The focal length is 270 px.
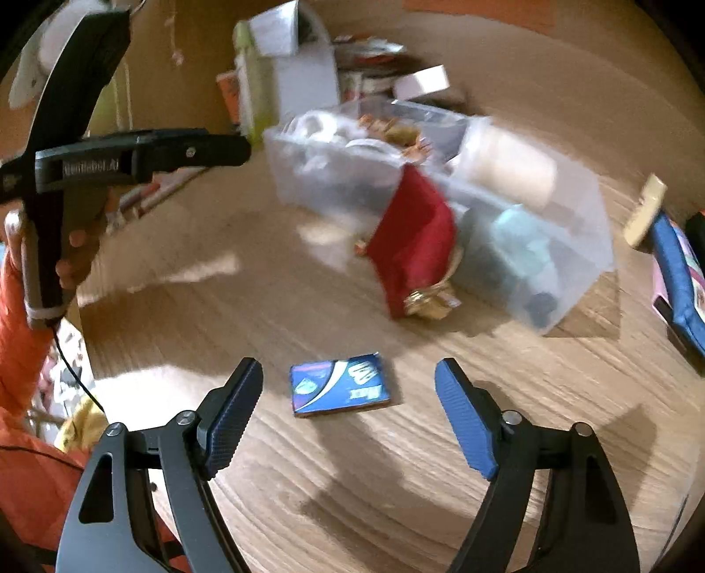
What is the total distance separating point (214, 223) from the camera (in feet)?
0.793

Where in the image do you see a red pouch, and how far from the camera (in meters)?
(414,247), 0.129 meters

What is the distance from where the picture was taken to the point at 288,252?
205 millimetres

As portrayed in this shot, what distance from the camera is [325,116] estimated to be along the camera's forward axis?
16.8cm

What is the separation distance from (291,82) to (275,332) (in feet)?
1.117

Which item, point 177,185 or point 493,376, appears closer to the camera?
point 493,376

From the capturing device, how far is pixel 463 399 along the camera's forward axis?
0.273 feet

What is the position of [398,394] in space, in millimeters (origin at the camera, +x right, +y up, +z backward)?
(25, -52, -133)

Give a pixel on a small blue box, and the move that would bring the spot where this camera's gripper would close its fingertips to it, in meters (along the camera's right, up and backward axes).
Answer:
(339, 390), offset (-0.005, -0.011, 0.001)

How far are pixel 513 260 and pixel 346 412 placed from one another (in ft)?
0.395

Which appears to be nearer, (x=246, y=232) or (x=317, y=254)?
(x=317, y=254)

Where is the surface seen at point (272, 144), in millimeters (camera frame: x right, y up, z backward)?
(-62, 121, -192)

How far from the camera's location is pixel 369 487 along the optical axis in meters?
0.103

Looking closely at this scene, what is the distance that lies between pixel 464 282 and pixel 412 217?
0.064m

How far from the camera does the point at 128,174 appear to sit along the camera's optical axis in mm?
81

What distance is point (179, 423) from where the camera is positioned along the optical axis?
2.50 inches

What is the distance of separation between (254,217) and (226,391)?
19.6cm

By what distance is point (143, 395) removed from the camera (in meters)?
0.132

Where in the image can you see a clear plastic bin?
[586,247]

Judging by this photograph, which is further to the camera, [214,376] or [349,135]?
[349,135]
